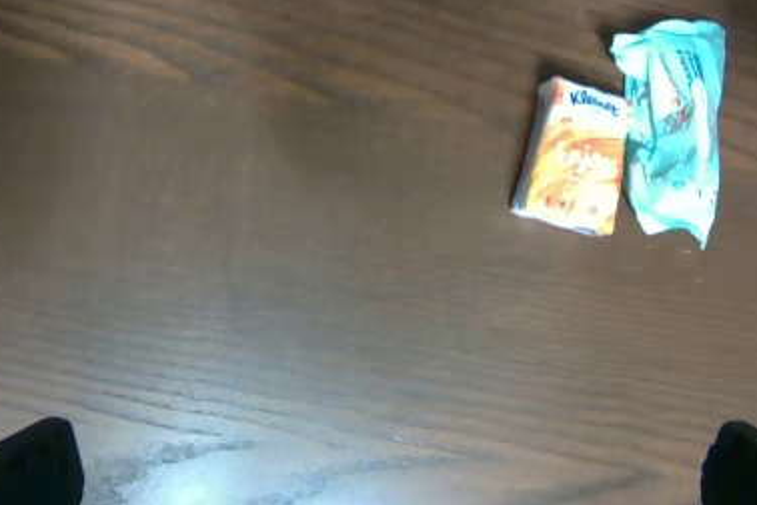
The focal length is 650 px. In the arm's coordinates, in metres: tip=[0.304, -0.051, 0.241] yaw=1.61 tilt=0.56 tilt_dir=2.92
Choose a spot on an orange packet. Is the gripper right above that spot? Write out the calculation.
Orange packet: at (571, 175)
Where the gripper would land: (312, 330)
Offset right in the image: about 0.128 m
Offset up in the image: about 0.081 m
Image right, in the arm's axes = (cos(yaw), sin(yaw)) = (cos(1.61), sin(1.61)) = (-0.039, 0.999)
Image up, in the arm's axes = (-sin(yaw), cos(yaw)) = (-0.999, -0.039)
Move = offset right * image right + offset up * image up = 0.128 * (-0.039, 0.999) + 0.081 * (-0.999, -0.039) = (-0.086, 0.125) m
New position = tip + move = (0.304, -0.051) + (-0.086, 0.125) = (0.218, 0.074) m
Length of the move = sqrt((-0.086)^2 + 0.125^2) = 0.152 m
Lined up (within 0.02 m)? 0.152 >= 0.02, so no
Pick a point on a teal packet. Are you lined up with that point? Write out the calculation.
Teal packet: at (669, 57)
Where the gripper would land: (312, 330)
Offset right in the image: about 0.180 m
Offset up in the image: about 0.144 m
Image right, in the arm's axes = (cos(yaw), sin(yaw)) = (cos(1.61), sin(1.61)) = (-0.039, 0.999)
Image up, in the arm's axes = (-sin(yaw), cos(yaw)) = (-0.999, -0.039)
Move = offset right * image right + offset up * image up = 0.180 * (-0.039, 0.999) + 0.144 * (-0.999, -0.039) = (-0.151, 0.174) m
New position = tip + move = (0.304, -0.051) + (-0.151, 0.174) = (0.153, 0.123) m
Length of the move = sqrt((-0.151)^2 + 0.174^2) = 0.230 m
Lined up (within 0.02 m)? 0.230 >= 0.02, so no
